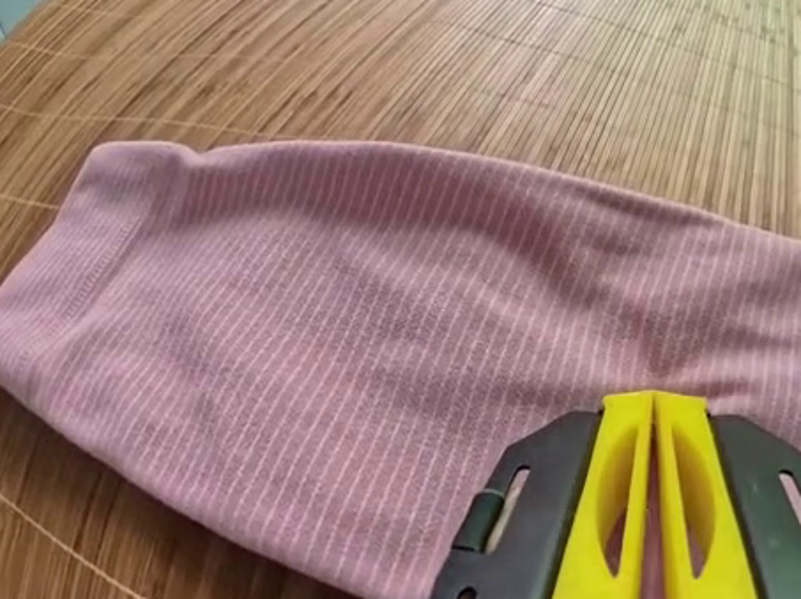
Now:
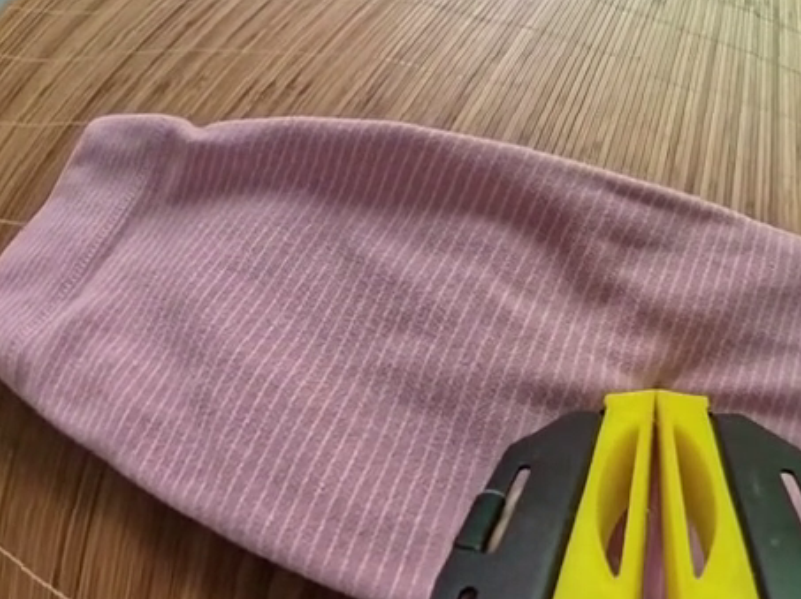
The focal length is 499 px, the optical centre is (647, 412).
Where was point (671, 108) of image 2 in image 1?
[690, 128]
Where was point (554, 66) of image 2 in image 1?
[580, 87]
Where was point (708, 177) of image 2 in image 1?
[725, 191]
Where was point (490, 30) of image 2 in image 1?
[520, 53]
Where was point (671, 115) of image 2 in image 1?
[690, 134]
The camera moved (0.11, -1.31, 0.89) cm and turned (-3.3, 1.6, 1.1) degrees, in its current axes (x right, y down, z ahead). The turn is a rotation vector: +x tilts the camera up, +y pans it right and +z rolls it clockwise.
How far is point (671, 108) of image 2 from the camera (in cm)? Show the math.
Match in image 1: (690, 128)
Lens distortion: too large to triangulate
Estimated depth ≈ 24.3 cm
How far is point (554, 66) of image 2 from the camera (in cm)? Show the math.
Match in image 1: (580, 87)
Lens distortion: too large to triangulate
Estimated depth ≈ 23.0 cm
